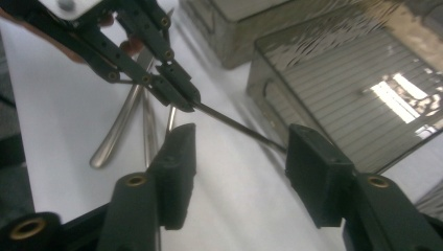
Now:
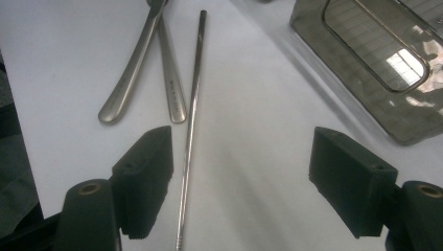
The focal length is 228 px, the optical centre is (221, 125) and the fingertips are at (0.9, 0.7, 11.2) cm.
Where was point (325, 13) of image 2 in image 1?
[265, 91]
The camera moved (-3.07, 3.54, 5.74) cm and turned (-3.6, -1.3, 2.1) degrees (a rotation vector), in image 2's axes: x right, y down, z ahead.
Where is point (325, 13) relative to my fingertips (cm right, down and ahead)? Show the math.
Same point in image 1: (265, 91)
Lens distortion: small
With the camera's turn undone = (265, 91) rotated by (3.6, 1.3, -2.1) degrees = (269, 74)
Shift in y = 74 - 13 = 61 px
Pixels from centre = 74 - 125 = -51 px
Depth = (focal length * move down - pixels from centre * move ahead) / shift = (228 * 3.54 - (-51) * 5.74) / 61 = (807.12 - (-292.74)) / 61 = 1099.86 / 61 = 18.0 cm
Right of the camera ≈ 8.3 cm
Down from the camera ≈ -9.0 cm
Offset = (right, down, depth) - fingertips = (8.3, -9.0, 18.0) - (0.9, 0.7, 11.2) = (7.4, -9.7, 6.8) cm
Between the fingers? no
